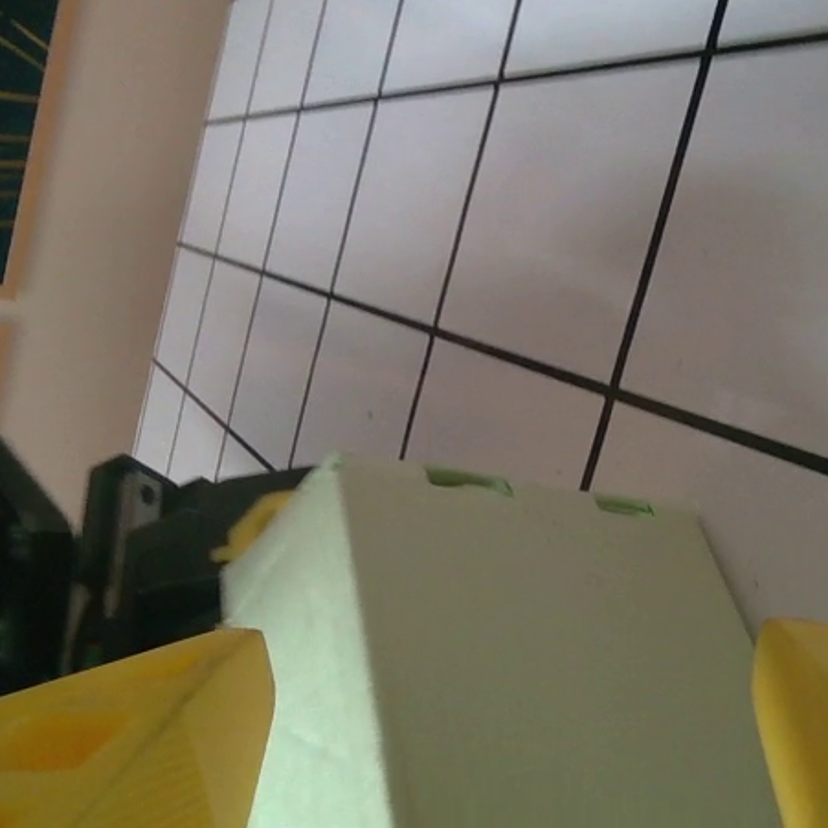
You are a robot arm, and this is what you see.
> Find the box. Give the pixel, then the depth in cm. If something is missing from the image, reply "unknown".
[513, 628], 13 cm
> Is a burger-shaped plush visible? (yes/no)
No.
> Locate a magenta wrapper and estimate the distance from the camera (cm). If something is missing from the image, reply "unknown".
unknown
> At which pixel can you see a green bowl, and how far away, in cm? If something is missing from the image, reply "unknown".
unknown
